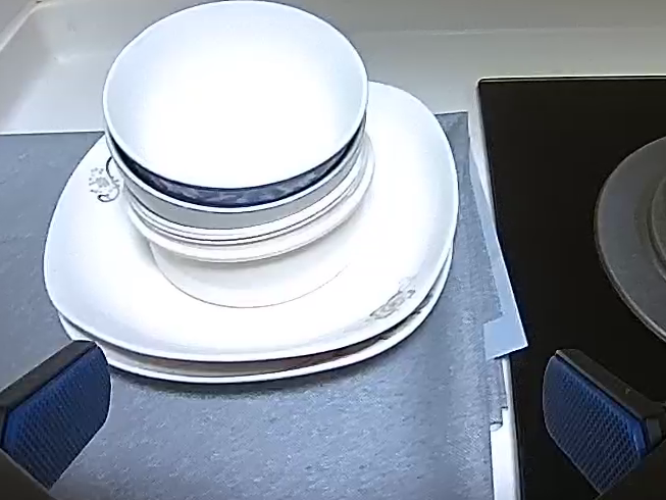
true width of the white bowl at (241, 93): 0.118 meters
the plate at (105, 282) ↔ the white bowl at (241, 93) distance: 0.117 meters
